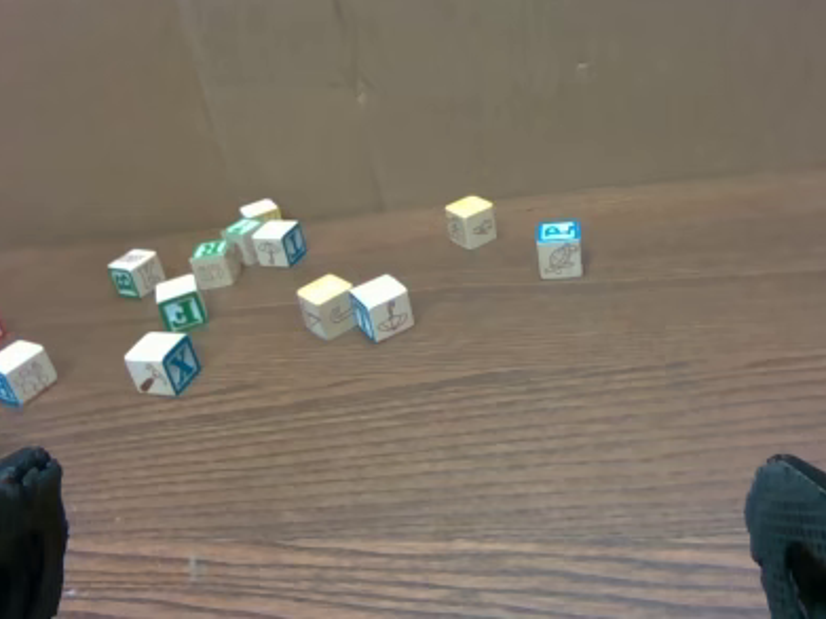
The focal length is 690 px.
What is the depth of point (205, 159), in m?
0.671
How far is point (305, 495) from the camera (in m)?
0.346
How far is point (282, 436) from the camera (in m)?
0.391
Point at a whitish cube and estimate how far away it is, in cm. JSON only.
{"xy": [163, 364], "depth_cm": 43.2}
